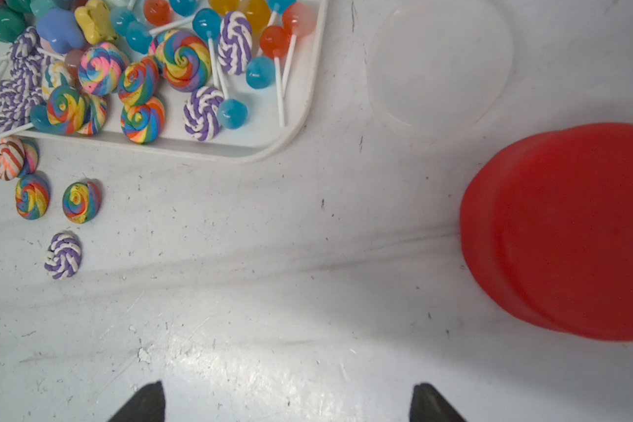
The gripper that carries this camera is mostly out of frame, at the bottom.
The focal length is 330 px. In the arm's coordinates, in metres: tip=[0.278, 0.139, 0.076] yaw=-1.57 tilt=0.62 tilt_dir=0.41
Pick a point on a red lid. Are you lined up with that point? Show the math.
Red lid: pixel (615, 214)
Going straight down, the gripper lands at: (325, 342)
Error right in the picture ≈ 0.097 m
Error up in the picture ≈ 0.052 m
Picture right, in the arm's axes = (cos(yaw), sin(yaw)) = (cos(-1.57), sin(-1.57)) = (0.001, -1.000)
Picture up, in the arm's axes = (-sin(yaw), cos(yaw)) = (1.000, 0.001)
Move = error right × picture right + error up × picture up = 0.097 × (0.001, -1.000) + 0.052 × (1.000, 0.001) = (0.052, -0.097) m
Target = tip + move = (0.278, 0.139) + (0.052, -0.097) = (0.330, 0.042) m
Distance to move = √(0.052² + (-0.097)²) = 0.110 m
Lined up (within 0.02 m)? 0.110 ≥ 0.02, so no
